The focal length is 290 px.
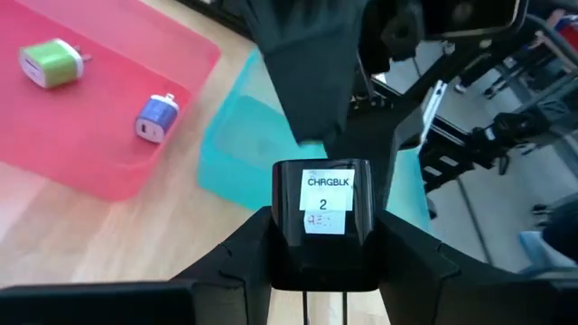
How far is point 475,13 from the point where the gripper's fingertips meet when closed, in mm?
128

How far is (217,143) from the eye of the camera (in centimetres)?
32.2

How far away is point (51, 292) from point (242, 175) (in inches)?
8.44

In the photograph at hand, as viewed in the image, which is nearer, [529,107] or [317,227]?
[317,227]

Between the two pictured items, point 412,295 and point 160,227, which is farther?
point 160,227

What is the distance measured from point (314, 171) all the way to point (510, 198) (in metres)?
3.061

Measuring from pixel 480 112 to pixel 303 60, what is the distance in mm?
3783

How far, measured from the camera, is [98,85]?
0.951ft

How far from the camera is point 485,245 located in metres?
1.882

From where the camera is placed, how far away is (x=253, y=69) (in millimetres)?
371

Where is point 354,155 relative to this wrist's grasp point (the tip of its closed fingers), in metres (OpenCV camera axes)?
(0.022, -0.024, 0.040)

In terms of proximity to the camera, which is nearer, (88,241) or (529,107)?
(88,241)

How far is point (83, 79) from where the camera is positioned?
28.4cm

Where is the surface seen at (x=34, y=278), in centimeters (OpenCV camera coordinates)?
(-16.5, 7.3, 18.7)

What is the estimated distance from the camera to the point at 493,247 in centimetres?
190.7

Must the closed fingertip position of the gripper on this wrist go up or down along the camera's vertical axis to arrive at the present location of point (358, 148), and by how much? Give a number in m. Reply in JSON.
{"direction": "up", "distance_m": 0.028}

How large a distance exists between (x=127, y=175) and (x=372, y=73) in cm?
17.2

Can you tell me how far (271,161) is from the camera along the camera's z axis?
0.348 meters

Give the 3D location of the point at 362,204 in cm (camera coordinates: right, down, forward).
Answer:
(2.1, 1.1, 8.5)

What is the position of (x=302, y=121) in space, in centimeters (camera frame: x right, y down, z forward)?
(0.3, -1.2, 8.3)

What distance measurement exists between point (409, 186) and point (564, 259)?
25.57 inches

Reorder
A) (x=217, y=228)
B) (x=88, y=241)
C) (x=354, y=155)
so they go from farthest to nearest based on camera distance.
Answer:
(x=217, y=228), (x=88, y=241), (x=354, y=155)

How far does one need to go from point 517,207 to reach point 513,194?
154 millimetres

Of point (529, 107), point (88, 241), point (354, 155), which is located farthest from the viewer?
point (529, 107)

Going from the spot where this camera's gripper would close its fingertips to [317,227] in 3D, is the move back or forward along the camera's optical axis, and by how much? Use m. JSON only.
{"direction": "back", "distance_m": 0.025}

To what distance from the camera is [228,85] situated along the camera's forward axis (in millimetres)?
385

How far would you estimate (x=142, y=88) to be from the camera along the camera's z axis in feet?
1.029
